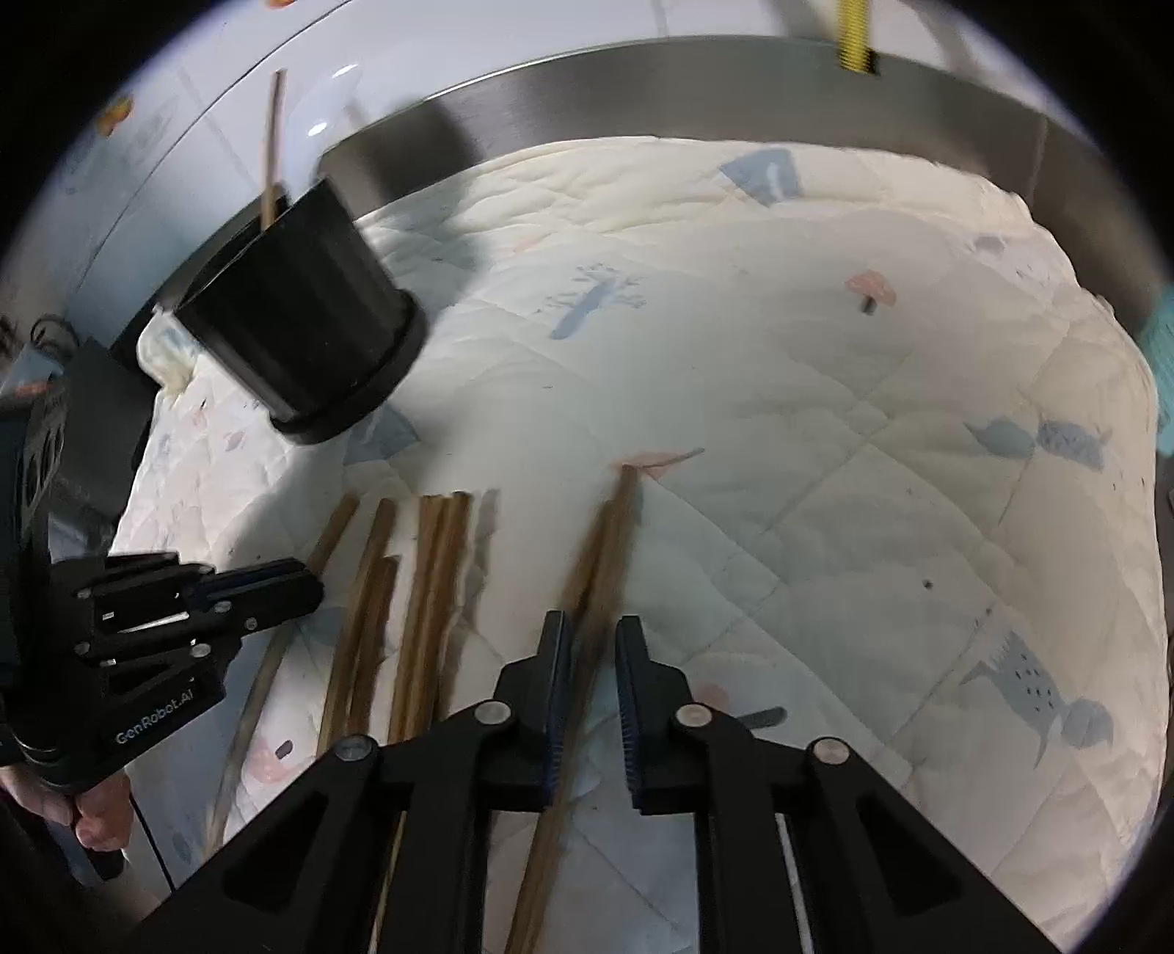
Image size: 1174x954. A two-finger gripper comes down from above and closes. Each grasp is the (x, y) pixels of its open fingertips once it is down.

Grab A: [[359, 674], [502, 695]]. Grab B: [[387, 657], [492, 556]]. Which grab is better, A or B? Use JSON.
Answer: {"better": "A", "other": "slips"}

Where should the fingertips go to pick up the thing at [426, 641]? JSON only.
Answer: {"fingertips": [[396, 609], [484, 607]]}

